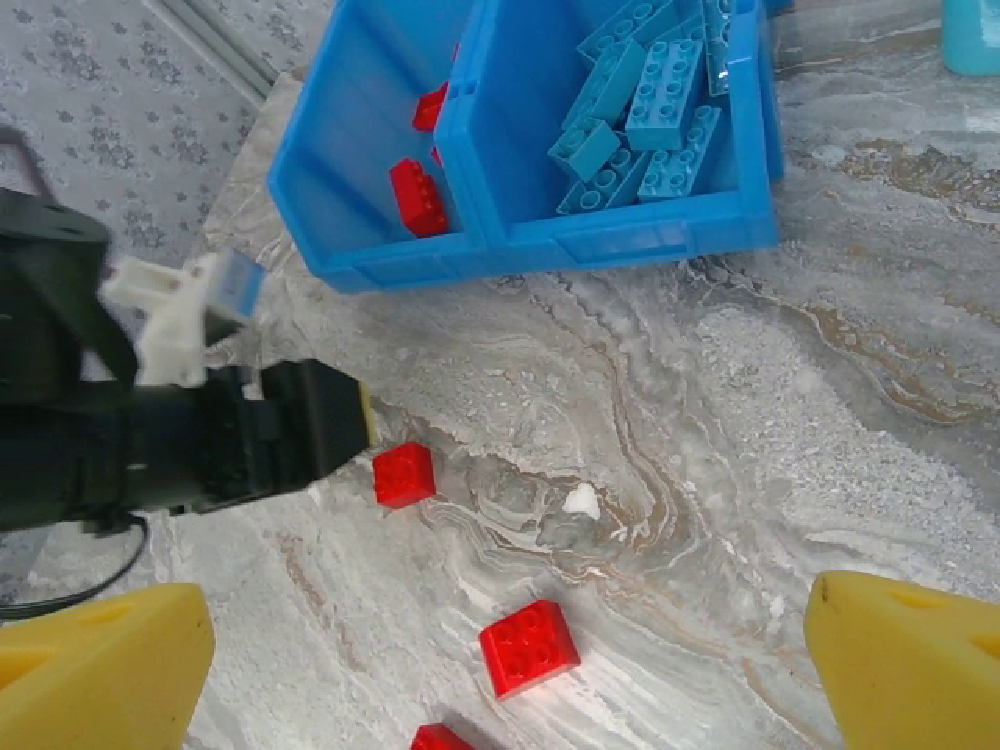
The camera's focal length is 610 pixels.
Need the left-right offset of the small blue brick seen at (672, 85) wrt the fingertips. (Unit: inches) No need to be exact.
Right by 4 inches
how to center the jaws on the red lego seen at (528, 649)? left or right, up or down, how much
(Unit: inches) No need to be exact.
Right by 0 inches / down by 7 inches
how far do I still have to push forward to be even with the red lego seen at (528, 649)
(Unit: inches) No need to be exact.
5 inches
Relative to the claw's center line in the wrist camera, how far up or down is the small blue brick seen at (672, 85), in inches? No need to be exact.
Up by 3 inches
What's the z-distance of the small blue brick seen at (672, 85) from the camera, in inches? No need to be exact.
14 inches
